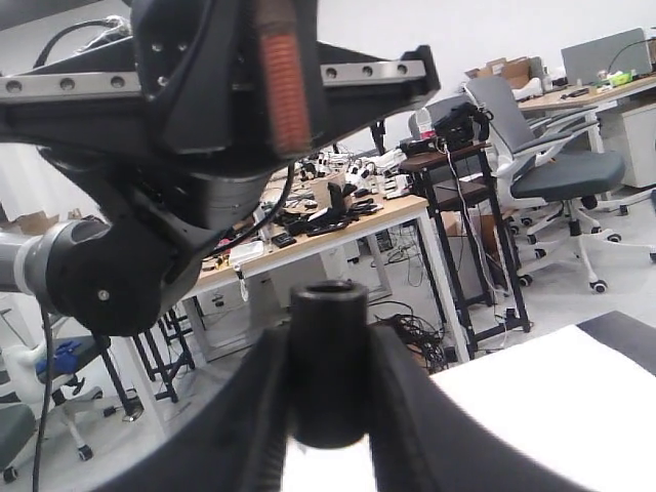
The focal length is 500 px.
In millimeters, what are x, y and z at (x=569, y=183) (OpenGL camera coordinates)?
(1043, 166, -2198)

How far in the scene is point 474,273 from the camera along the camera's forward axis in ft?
7.863

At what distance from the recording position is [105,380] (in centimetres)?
282.8

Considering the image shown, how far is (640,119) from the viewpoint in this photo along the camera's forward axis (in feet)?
9.772

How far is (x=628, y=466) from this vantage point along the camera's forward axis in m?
0.474

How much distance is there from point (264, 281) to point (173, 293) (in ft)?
10.806

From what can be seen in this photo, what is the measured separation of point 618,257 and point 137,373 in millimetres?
2189

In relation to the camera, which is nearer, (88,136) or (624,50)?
(88,136)

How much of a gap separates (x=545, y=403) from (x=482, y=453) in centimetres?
60.6

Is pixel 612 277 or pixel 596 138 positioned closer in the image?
pixel 612 277

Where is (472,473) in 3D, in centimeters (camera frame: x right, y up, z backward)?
(1.8, -3.1, -6.3)

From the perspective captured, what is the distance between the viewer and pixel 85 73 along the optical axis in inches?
6.21

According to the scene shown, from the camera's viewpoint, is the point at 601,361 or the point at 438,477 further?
the point at 601,361

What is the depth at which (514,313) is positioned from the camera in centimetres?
218.5

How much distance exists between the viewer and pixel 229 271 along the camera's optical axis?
65.74 inches

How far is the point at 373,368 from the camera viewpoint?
10.2cm

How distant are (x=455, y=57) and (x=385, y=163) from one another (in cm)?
264.2

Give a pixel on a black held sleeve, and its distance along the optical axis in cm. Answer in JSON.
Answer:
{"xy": [328, 391], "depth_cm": 10.2}
